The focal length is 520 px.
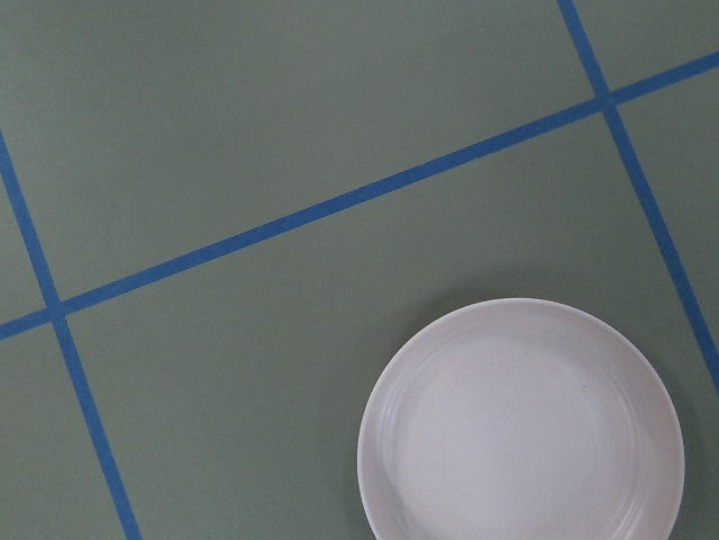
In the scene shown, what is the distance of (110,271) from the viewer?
1.177 ft

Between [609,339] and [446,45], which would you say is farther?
[446,45]

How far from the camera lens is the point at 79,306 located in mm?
359

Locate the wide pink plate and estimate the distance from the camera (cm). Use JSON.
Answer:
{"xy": [522, 422], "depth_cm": 34.1}

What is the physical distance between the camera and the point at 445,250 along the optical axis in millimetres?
352

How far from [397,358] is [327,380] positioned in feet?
0.186

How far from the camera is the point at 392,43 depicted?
0.359 m

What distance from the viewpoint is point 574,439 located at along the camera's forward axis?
1.113 ft

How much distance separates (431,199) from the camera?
1.159ft

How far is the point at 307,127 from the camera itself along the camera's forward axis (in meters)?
0.358

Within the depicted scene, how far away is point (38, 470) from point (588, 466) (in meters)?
0.368

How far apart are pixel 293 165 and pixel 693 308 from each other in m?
0.284

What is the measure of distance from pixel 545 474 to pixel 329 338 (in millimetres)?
166

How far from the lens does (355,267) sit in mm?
353

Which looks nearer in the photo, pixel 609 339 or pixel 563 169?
pixel 609 339

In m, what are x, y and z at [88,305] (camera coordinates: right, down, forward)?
(-0.187, 0.023, 0.359)

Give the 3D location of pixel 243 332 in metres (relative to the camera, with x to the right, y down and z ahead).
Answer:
(-0.079, 0.041, 0.354)
